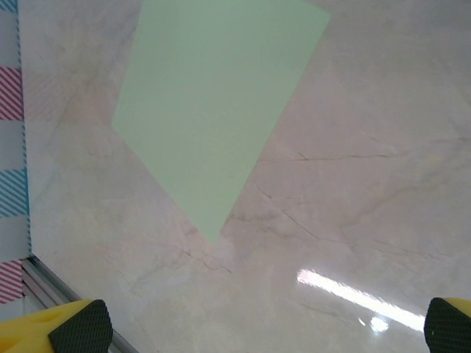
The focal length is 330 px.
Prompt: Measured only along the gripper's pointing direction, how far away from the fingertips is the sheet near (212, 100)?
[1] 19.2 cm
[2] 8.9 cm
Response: 1

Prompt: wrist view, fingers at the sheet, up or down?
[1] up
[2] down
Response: 1

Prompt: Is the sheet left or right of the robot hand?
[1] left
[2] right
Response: 1

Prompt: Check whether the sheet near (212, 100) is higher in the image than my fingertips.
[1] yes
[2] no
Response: 1

